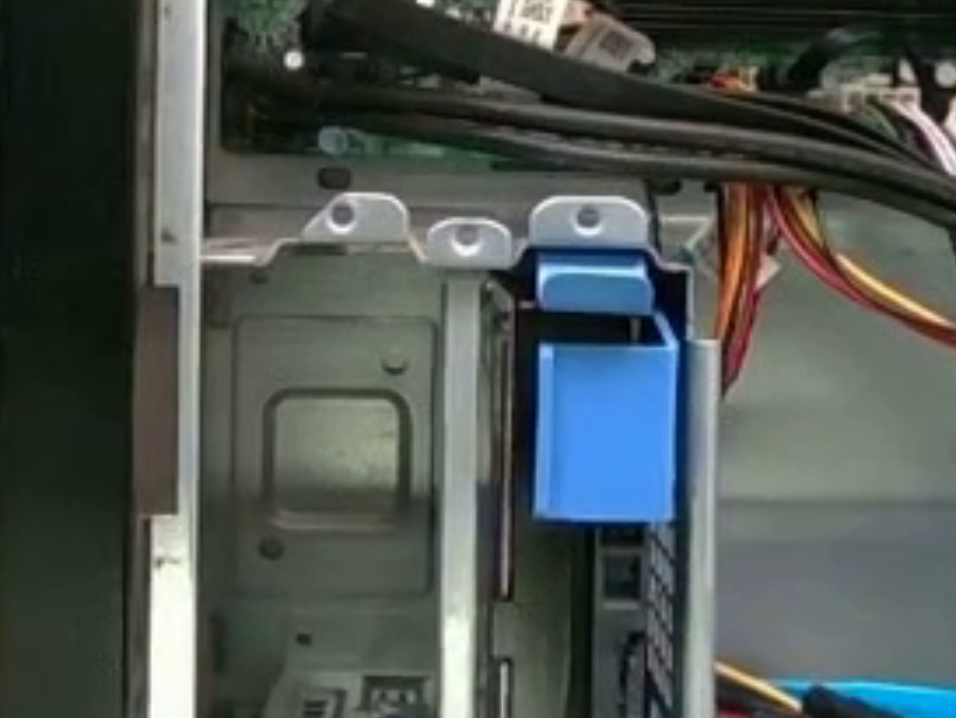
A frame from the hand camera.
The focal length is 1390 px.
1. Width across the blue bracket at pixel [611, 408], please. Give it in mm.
The blue bracket at pixel [611, 408] measures 21 mm across.
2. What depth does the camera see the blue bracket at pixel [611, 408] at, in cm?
The camera sees the blue bracket at pixel [611, 408] at a depth of 20.5 cm.
